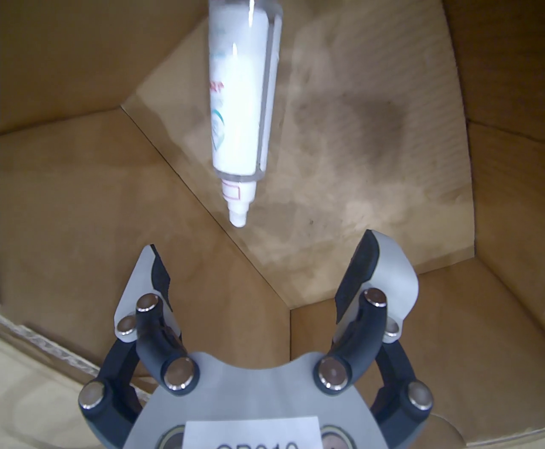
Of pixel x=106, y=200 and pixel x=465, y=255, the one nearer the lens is pixel x=106, y=200.
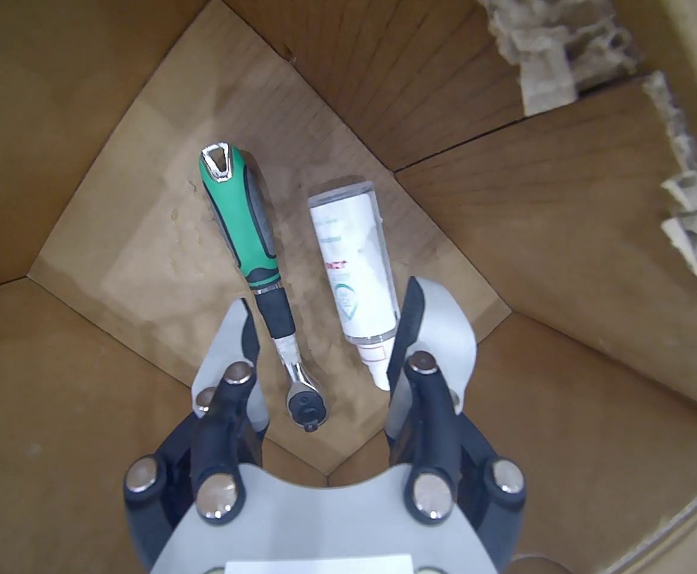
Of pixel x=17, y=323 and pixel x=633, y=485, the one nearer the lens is pixel x=633, y=485.
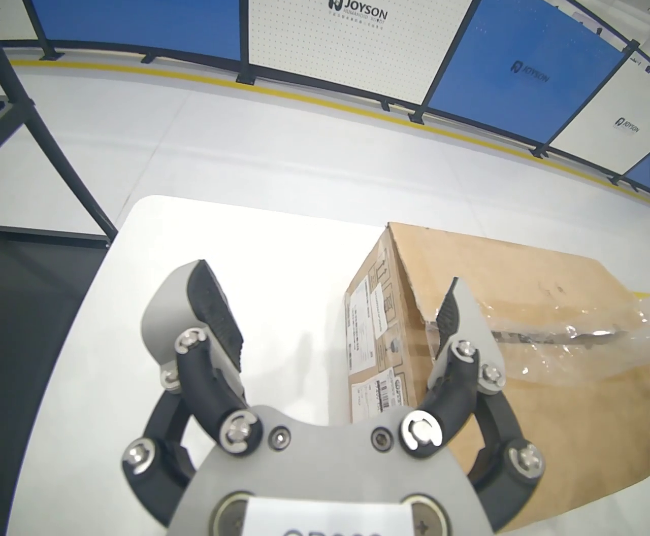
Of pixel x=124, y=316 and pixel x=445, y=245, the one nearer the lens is pixel x=445, y=245.
